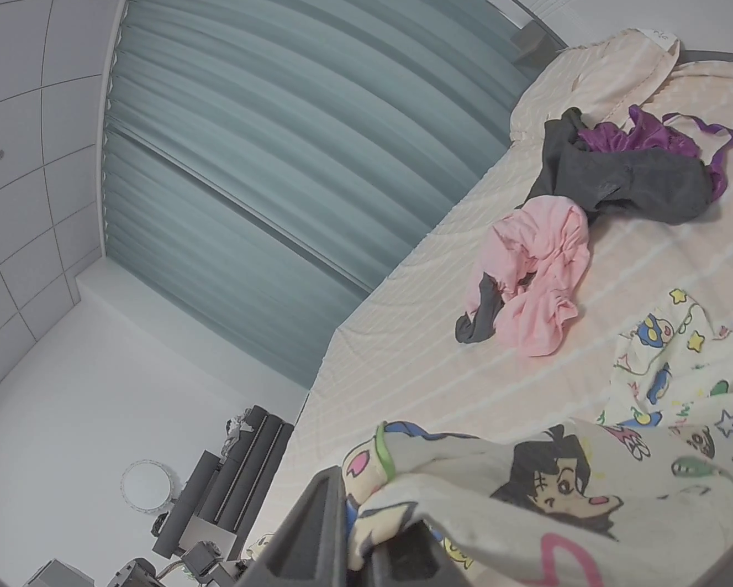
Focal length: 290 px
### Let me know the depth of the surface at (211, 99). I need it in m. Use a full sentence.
In camera coordinates, the surface at (211, 99) has a depth of 1.43 metres.

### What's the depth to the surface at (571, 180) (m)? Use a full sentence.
The distance between the lens and the surface at (571, 180) is 0.42 metres.

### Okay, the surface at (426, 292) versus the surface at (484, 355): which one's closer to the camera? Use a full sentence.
Of the surface at (426, 292) and the surface at (484, 355), the one in front from the camera's view is the surface at (484, 355).

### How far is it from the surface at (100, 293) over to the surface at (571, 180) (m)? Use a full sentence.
A string stretched from the surface at (100, 293) to the surface at (571, 180) would measure 3.64 metres.

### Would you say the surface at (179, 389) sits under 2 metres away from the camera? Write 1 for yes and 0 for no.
0

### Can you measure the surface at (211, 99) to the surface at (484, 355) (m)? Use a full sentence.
The estimated distance from the surface at (484, 355) to the surface at (211, 99) is 1.98 metres.

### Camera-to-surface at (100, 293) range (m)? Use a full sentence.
From where the picture was taken, the surface at (100, 293) is about 2.27 metres away.

